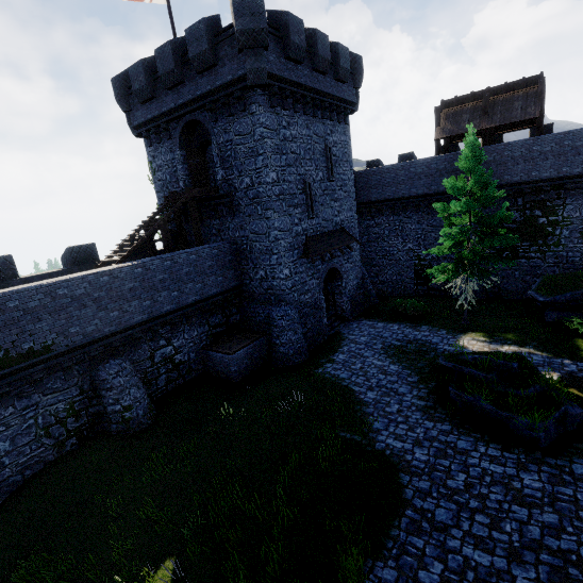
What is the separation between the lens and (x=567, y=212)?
865 inches

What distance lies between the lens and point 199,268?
1751 centimetres

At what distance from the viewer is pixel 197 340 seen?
18145mm

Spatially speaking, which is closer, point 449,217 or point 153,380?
point 153,380

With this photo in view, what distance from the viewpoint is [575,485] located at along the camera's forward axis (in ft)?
27.8

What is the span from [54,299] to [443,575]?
14.1 m

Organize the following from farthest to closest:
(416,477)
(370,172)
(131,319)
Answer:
(370,172), (131,319), (416,477)

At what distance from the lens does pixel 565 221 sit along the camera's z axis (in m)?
22.2

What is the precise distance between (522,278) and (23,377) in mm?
28792

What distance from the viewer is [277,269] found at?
1845cm

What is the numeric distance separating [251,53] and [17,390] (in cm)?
1653

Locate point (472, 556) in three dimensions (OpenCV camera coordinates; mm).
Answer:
(3987, 5850, 7390)

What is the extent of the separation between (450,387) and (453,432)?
1.90m

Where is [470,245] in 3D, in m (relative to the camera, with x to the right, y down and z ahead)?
(9.63, -2.46, 18.55)

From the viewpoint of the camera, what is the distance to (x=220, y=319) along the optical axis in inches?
767

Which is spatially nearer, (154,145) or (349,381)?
(349,381)

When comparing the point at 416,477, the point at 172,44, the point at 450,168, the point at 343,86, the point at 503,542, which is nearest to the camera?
the point at 503,542

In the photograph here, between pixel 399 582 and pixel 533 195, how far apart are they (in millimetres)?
24140

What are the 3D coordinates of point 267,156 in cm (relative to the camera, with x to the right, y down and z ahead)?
(-120, -663, 1703)

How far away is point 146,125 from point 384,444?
2144 centimetres

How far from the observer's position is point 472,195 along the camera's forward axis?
1854 cm

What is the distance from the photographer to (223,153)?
18.4m

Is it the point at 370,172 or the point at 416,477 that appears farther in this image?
the point at 370,172
